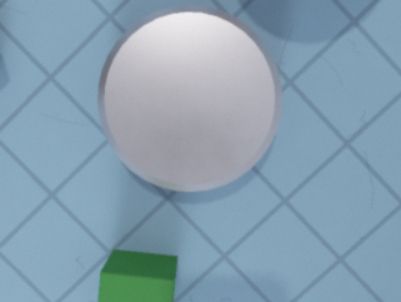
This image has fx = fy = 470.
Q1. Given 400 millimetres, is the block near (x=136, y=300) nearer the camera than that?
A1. Yep.

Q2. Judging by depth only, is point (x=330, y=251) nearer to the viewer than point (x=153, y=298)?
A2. Nope.

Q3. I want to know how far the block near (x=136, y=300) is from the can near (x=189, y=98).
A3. Approx. 98 millimetres.

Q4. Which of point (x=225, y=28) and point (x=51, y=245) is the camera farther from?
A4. Point (x=51, y=245).

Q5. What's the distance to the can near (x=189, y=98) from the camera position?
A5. Approx. 214 millimetres.

